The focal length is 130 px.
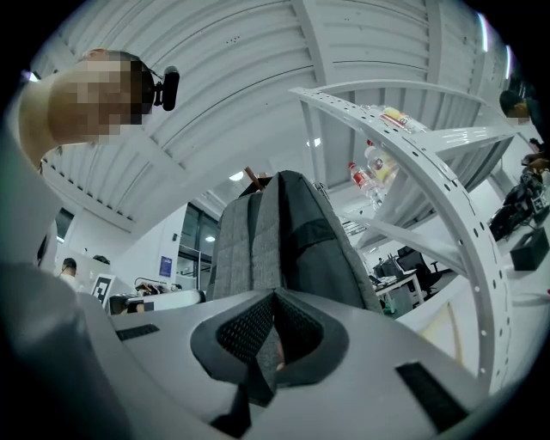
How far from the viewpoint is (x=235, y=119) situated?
107.0cm

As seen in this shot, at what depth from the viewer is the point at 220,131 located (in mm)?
1136

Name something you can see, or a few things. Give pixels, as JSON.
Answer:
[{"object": "backpack", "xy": [283, 241]}]

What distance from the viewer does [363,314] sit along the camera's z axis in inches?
2.15

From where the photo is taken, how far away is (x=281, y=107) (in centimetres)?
106.5

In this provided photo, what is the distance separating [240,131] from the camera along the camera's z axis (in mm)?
1177

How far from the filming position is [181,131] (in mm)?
1009

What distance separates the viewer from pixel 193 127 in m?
1.02

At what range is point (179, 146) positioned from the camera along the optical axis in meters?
1.12
